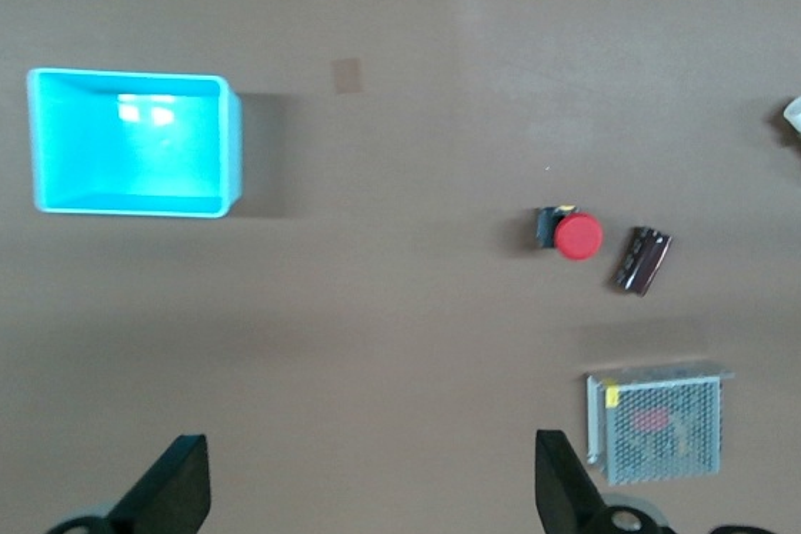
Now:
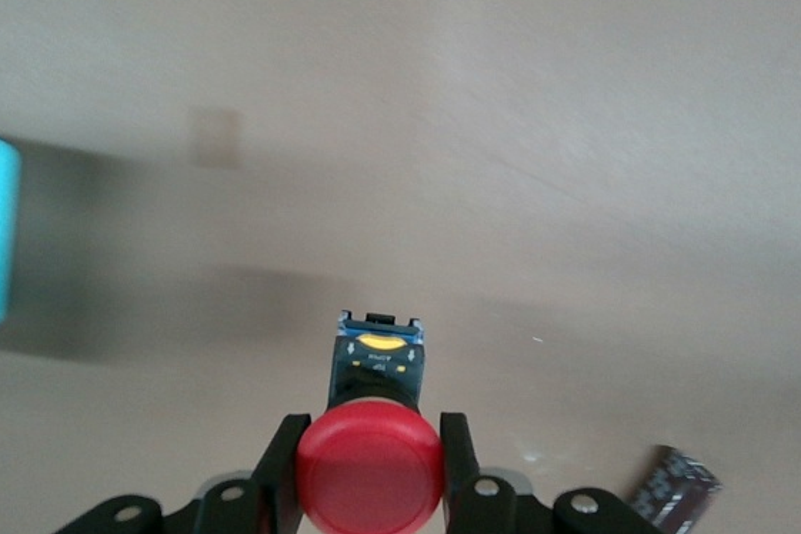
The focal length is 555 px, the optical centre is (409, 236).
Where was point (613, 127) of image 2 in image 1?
[572, 34]
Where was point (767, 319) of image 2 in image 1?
[688, 137]
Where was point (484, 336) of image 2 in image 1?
[516, 171]
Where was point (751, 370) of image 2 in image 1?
[684, 171]
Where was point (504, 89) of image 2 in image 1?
[505, 22]
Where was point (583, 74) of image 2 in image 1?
[549, 6]
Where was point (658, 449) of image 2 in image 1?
[634, 229]
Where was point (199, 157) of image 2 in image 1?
[339, 88]
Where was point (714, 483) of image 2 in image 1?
[669, 238]
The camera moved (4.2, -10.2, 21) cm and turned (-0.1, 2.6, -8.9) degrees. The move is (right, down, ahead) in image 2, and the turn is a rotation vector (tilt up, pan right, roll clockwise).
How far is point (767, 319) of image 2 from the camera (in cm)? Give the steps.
Match in image 1: (688, 137)
Lens distortion: small
With the camera's turn undone = (688, 137) rotated by (0.1, -2.6, 8.9) degrees = (669, 180)
Parallax in y = 180 - 319 = -139 px
Pixels from centre = 180 - 236 = -56 px
Depth = (focal length * move down - pixels from centre * move ahead) / parallax = (555 * (-10.2) - (-56) * 21) / (-139) = (-5661 - (-1176)) / (-139) = -4485 / (-139) = 32.3 cm
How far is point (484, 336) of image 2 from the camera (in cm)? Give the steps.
Match in image 1: (516, 171)
Lens distortion: small
With the camera's turn undone = (516, 171) rotated by (0.1, -2.6, 8.9) degrees = (499, 186)
Parallax in y = 186 - 336 = -150 px
Pixels from centre = 186 - 236 = -50 px
Depth = (focal length * move down - pixels from centre * move ahead) / parallax = (555 * (-10.2) - (-50) * 21) / (-150) = (-5661 - (-1050)) / (-150) = -4611 / (-150) = 30.7 cm
